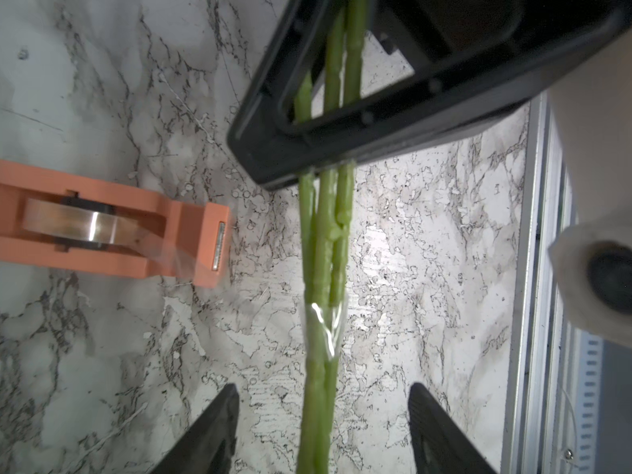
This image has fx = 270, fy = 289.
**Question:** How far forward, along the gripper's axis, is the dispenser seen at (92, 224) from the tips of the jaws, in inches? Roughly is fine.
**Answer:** 2in

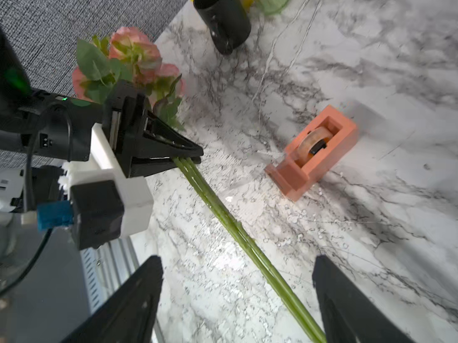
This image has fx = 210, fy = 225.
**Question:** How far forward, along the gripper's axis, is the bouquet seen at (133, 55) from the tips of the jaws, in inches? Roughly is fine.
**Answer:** 11in

